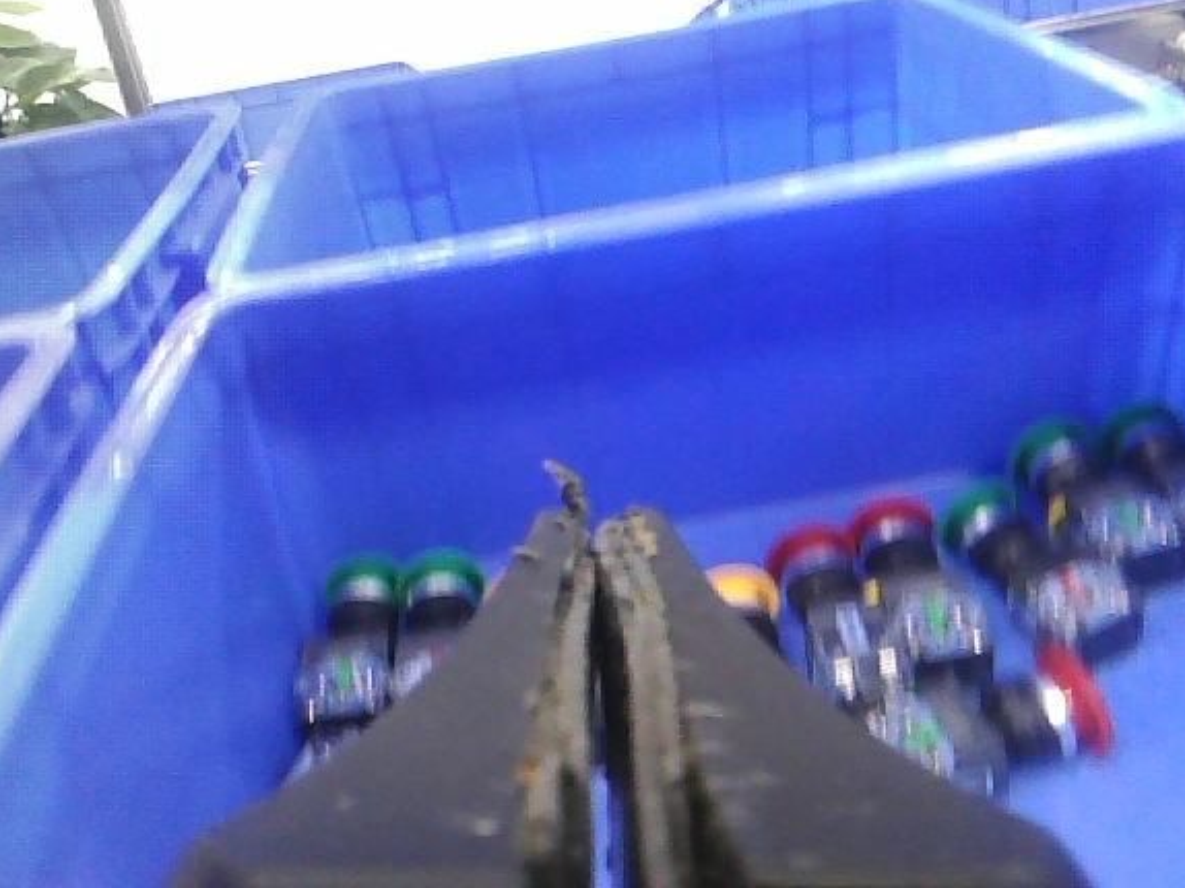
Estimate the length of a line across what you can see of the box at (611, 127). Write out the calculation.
Real size ≈ 42.9 cm
Endpoints: (248, 187), (1078, 52)
Size in pixels = √((1078 - 248)² + (187 - 52)²) = 841 px
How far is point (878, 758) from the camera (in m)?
0.069
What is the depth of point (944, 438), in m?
0.469
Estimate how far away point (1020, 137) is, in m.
0.545
